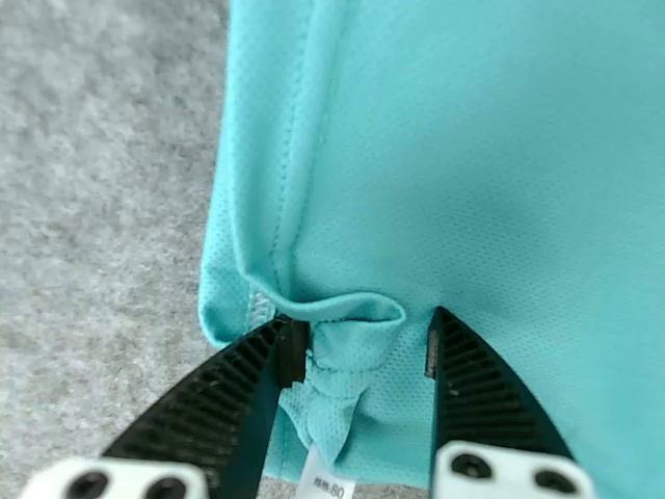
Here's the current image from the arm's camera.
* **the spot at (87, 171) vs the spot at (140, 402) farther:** The spot at (140, 402).
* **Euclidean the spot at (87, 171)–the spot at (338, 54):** 0.057 m.
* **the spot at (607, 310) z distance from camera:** 0.116 m.
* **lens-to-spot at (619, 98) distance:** 0.090 m.
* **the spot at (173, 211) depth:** 0.105 m.
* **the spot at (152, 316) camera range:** 0.120 m.
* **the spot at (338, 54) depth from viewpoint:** 0.087 m.
